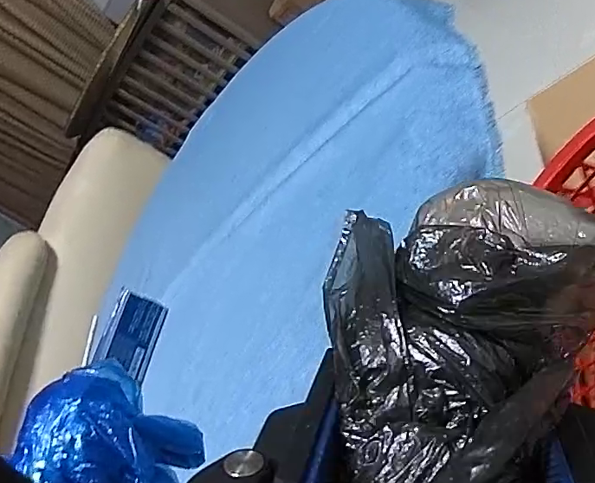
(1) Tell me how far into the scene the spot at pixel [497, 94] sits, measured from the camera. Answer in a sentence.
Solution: It's 1.27 m away.
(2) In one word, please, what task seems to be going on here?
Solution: Tidying
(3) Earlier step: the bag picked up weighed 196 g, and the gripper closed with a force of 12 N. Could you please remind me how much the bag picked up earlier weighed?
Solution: The bag weighed 196 g.
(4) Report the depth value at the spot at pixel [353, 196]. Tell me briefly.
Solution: About 0.31 m from the camera.
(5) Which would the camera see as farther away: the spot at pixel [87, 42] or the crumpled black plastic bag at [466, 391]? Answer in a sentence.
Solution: The spot at pixel [87, 42] is the farther one.
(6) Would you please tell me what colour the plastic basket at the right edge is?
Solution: The basket is red.
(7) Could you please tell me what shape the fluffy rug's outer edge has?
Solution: The rug's outer edge is curved and rounded.
